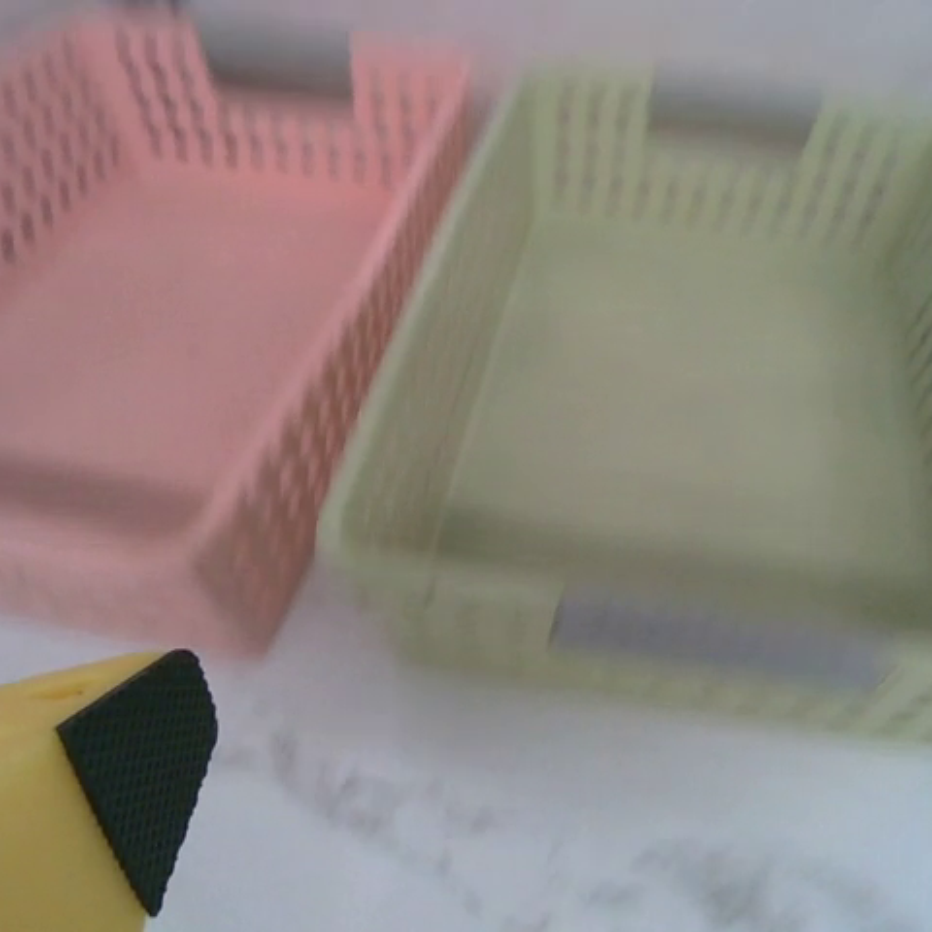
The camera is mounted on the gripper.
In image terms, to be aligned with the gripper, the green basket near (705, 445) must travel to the left.
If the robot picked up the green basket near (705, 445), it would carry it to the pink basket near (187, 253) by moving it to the left in the frame.
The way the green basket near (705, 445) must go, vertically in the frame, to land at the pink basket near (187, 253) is up.
